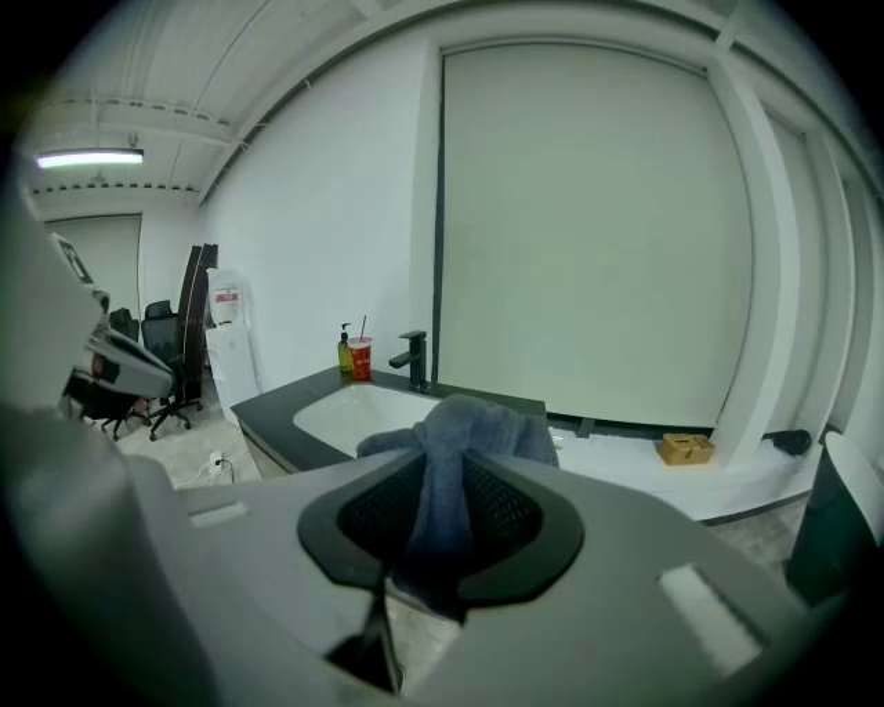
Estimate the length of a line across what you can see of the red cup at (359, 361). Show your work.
Real size ≈ 14.5 cm
Endpoints: (359, 337), (359, 379)
Apparent size = 379 - 337 = 42 px
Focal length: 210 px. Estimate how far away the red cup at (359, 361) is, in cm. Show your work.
Distance = focal length · real size / apparent size = 210 · 14.5 / 42 = 72.5 cm
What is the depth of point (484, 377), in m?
0.962
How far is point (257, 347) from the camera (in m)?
1.306
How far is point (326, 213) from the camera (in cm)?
80.1
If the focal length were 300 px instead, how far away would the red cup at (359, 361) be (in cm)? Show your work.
Distance = focal length · real size / apparent size = 300 · 14.5 / 42 = 103.6 cm
